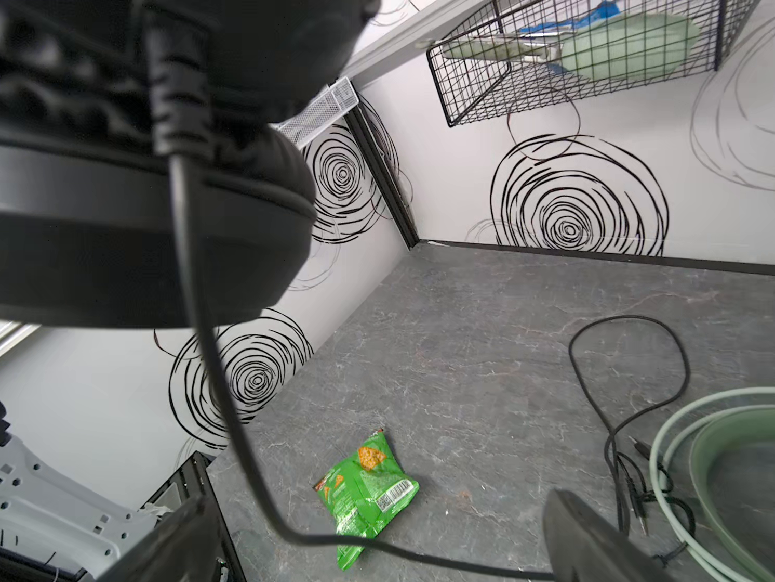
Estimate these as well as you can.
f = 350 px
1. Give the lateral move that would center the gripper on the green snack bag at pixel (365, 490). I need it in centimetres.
Left by 1.5 centimetres
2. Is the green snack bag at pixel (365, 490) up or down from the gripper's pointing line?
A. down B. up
A.
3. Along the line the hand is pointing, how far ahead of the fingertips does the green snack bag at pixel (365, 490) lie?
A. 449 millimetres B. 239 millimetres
B.
